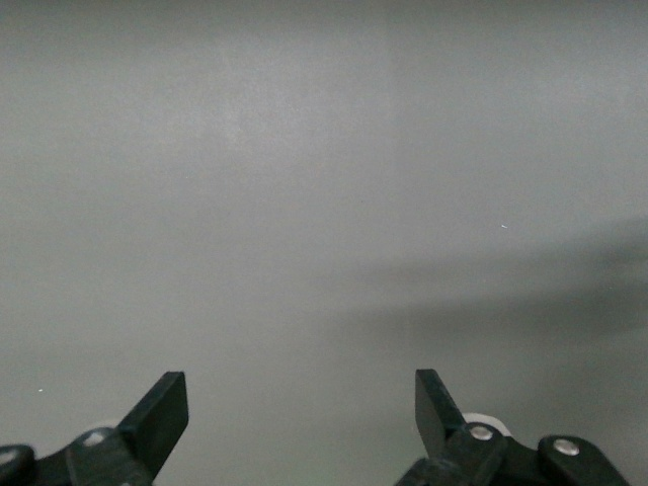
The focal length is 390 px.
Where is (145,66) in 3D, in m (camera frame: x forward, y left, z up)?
(0.503, 0.235, 0.234)

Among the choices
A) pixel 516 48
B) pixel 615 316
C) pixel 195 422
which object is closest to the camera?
pixel 516 48

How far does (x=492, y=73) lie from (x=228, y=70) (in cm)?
33.5

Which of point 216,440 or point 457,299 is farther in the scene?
point 216,440

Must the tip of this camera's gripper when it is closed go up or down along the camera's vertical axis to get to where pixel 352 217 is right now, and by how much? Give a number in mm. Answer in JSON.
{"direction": "up", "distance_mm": 103}

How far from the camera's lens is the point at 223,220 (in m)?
0.536

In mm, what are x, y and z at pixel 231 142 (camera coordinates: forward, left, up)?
(517, 126, 139)

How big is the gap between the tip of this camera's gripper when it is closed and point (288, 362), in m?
0.423

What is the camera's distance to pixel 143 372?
0.582 meters

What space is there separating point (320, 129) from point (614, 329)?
1.610 feet

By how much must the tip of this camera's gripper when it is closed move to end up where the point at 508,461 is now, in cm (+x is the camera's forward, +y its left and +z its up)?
(-6.5, -5.7, 0.8)

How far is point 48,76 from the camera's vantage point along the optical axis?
510 millimetres

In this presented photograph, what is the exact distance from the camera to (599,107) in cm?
49.2

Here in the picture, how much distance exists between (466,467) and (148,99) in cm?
55.4

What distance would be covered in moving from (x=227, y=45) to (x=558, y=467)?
1.769 ft

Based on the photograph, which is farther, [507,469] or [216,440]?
[216,440]

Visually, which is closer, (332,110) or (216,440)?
(332,110)

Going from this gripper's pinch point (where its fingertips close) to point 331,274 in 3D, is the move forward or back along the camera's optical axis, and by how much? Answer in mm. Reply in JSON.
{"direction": "forward", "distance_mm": 380}

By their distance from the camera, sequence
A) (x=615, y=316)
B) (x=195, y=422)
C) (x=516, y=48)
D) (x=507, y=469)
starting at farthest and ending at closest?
(x=195, y=422), (x=615, y=316), (x=516, y=48), (x=507, y=469)

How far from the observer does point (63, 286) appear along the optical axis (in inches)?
22.13

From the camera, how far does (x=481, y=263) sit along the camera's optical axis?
53.3 cm

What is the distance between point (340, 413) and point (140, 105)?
0.513 metres

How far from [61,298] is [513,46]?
0.703 metres

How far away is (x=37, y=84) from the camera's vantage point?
1.680 feet

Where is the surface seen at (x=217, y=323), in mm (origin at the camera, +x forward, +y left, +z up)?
(564, 158, -110)

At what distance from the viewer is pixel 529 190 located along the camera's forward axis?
514mm

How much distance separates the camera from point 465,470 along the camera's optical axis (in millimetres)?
89
